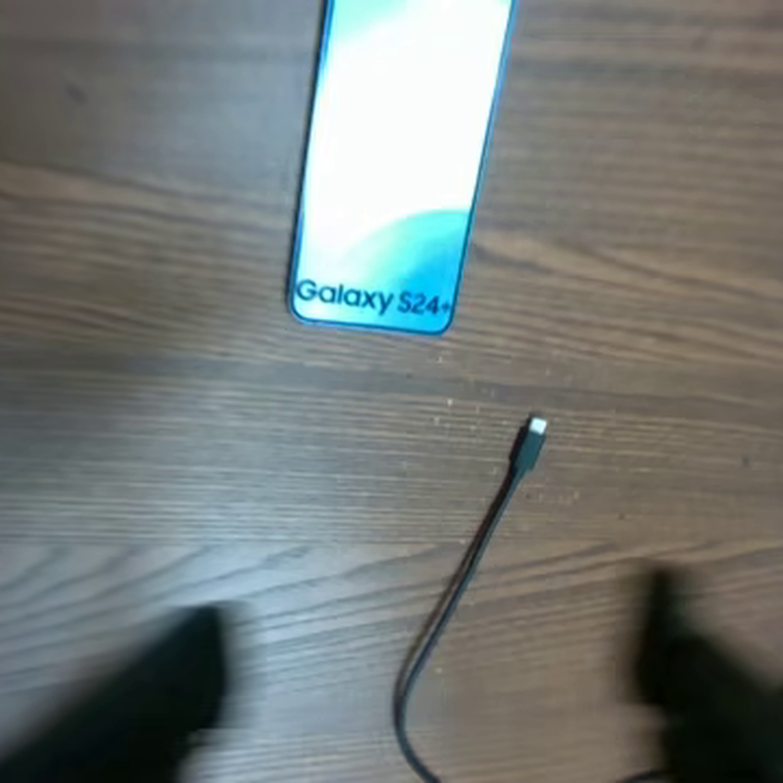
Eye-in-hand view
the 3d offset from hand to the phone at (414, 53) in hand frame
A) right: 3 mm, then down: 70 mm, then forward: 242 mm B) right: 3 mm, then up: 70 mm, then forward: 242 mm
B
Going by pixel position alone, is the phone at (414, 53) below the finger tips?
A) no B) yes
A
